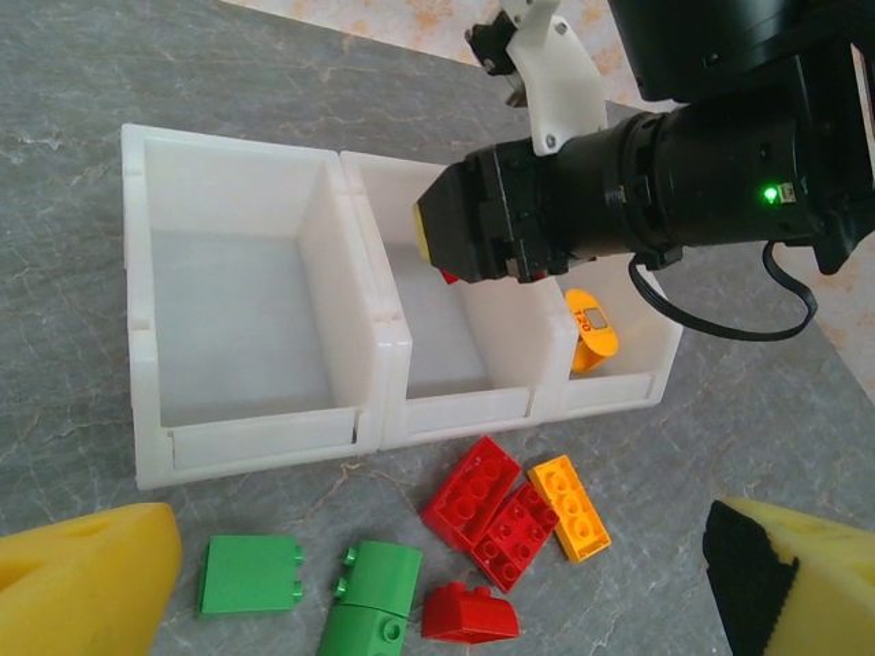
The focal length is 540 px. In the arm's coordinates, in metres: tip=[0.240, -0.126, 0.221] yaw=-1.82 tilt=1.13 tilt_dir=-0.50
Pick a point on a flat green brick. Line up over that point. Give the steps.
Flat green brick: pixel (249, 576)
Where the gripper would land: (236, 642)
Offset right in the image ≈ -0.004 m
Offset up in the image ≈ 0.024 m
Image right, in the arm's axes = (cos(yaw), sin(yaw)) = (cos(-1.82), sin(-1.82)) = (-0.247, -0.969)
Image up, in the arm's axes = (-sin(yaw), cos(yaw)) = (0.969, -0.247)
Move = offset right × image right + offset up × image up = -0.004 × (-0.247, -0.969) + 0.024 × (0.969, -0.247) = (0.024, -0.002) m
Goal = tip + move = (0.240, -0.126) + (0.024, -0.002) = (0.264, -0.128) m
Distance to move = √(0.024² + (-0.002)²) = 0.024 m
Lined up before moving (within 0.02 m)? 0.024 ≥ 0.02, so no
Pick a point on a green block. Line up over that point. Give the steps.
Green block: pixel (371, 602)
Where the gripper would land: (236, 642)
Offset right in the image ≈ 0.056 m
Offset up in the image ≈ 0.017 m
Image right, in the arm's axes = (cos(yaw), sin(yaw)) = (cos(-1.82), sin(-1.82)) = (-0.247, -0.969)
Image up, in the arm's axes = (-sin(yaw), cos(yaw)) = (0.969, -0.247)
Move = offset right × image right + offset up × image up = 0.056 × (-0.247, -0.969) + 0.017 × (0.969, -0.247) = (0.003, -0.058) m
Goal = tip + move = (0.240, -0.126) + (0.003, -0.058) = (0.243, -0.184) m
Distance to move = √(0.003² + (-0.058)²) = 0.058 m
Lined up before moving (within 0.02 m)? 0.058 ≥ 0.02, so no
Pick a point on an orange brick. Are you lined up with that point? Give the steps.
Orange brick: pixel (570, 510)
Where the gripper would land: (236, 642)
Offset right in the image ≈ 0.198 m
Offset up in the image ≈ 0.085 m
Image right, in the arm's axes = (cos(yaw), sin(yaw)) = (cos(-1.82), sin(-1.82)) = (-0.247, -0.969)
Image up, in the arm's axes = (-sin(yaw), cos(yaw)) = (0.969, -0.247)
Move = offset right × image right + offset up × image up = 0.198 × (-0.247, -0.969) + 0.085 × (0.969, -0.247) = (0.033, -0.213) m
Goal = tip + move = (0.240, -0.126) + (0.033, -0.213) = (0.273, -0.339) m
Distance to move = √(0.033² + (-0.213)²) = 0.216 m
Lined up (within 0.02 m)? 0.216 ≥ 0.02, so no
